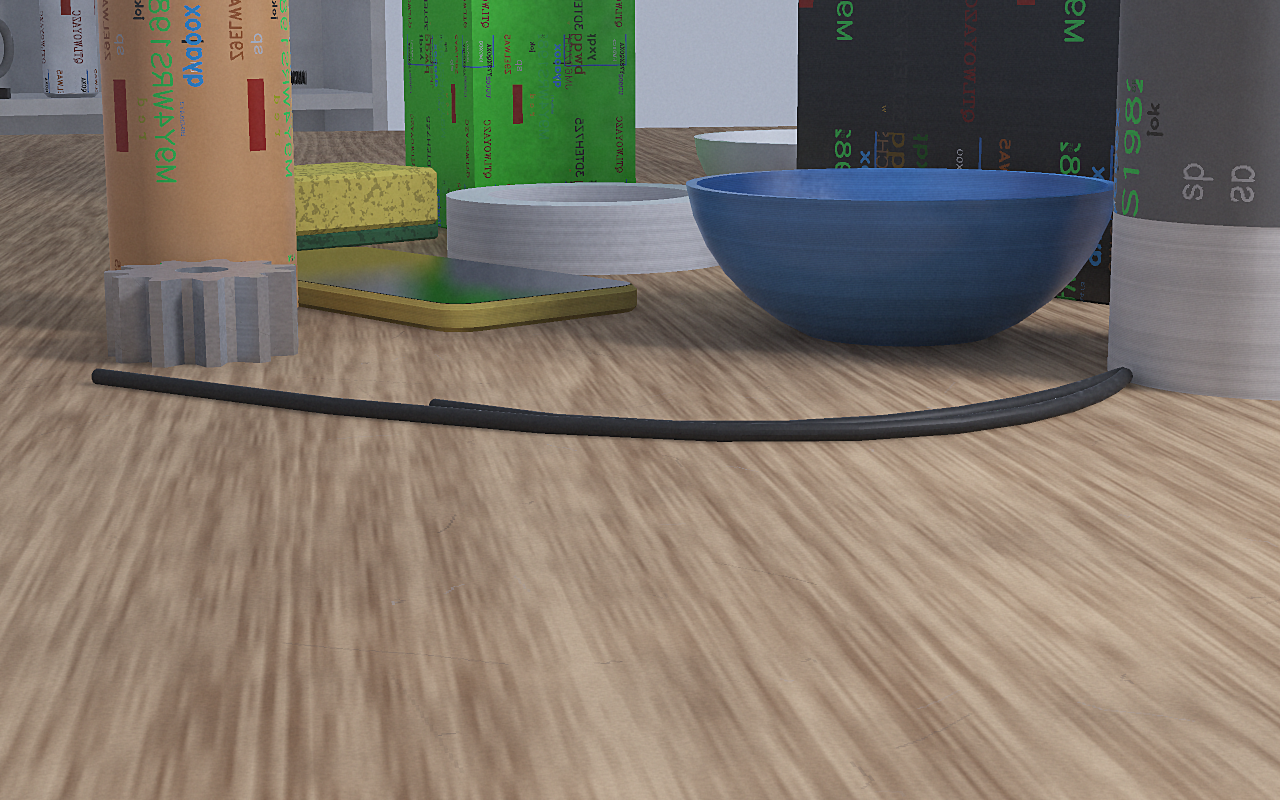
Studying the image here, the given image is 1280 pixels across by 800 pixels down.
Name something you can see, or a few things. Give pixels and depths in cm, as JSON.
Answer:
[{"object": "gear", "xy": [201, 312], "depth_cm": 53.5}]

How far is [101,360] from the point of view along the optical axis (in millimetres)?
549

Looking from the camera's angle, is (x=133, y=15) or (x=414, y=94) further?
(x=414, y=94)

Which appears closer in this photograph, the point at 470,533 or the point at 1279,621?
the point at 1279,621

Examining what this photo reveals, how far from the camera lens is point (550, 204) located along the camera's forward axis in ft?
2.399

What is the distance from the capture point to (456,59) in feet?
2.840

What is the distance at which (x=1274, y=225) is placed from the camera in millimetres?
478

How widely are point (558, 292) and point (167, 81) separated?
0.417 feet

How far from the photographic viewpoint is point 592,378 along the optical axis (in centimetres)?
51.8

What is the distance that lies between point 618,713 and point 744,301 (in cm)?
40.0

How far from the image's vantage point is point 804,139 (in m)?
0.751

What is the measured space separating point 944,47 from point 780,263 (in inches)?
6.85

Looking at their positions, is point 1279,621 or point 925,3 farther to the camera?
point 925,3

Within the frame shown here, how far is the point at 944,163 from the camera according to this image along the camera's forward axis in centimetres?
69.6

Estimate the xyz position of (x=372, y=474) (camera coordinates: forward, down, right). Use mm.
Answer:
(409, 15, -52)

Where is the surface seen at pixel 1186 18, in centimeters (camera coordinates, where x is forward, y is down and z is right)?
(48.2, -8.8, 12.6)

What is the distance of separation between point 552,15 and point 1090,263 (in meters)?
0.301

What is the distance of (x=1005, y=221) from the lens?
1.747ft
